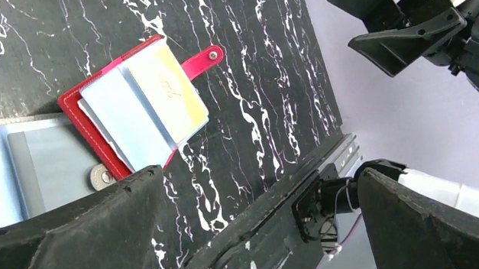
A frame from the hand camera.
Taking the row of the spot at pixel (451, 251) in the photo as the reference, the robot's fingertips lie above it.
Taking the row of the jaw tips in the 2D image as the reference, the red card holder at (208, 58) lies above it.
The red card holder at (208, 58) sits 0.265 metres from the gripper's fingertips.
